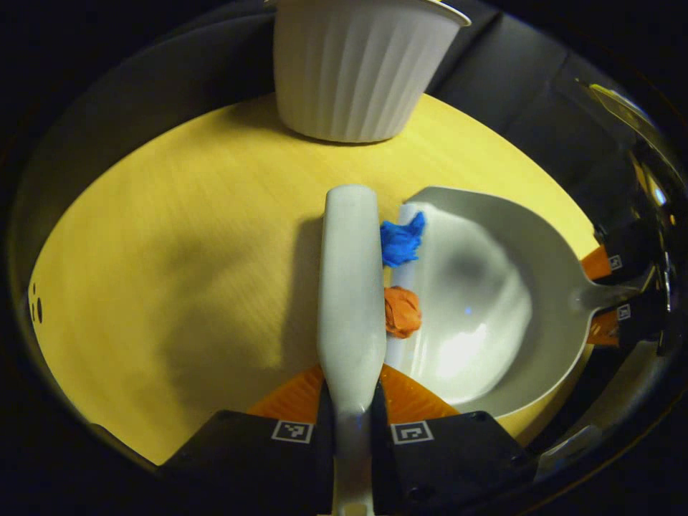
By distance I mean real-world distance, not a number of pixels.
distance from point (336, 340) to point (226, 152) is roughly 0.25 metres
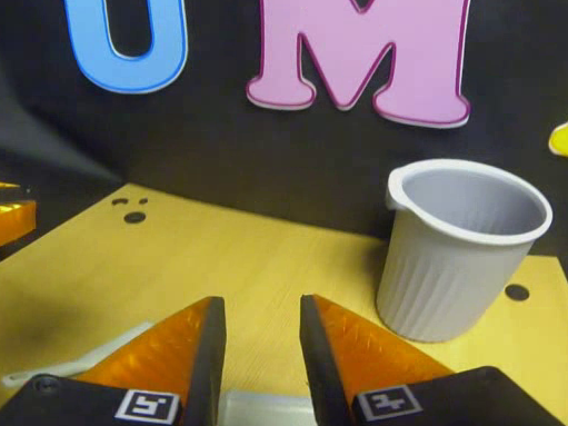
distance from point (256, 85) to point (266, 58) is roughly 0.06 metres
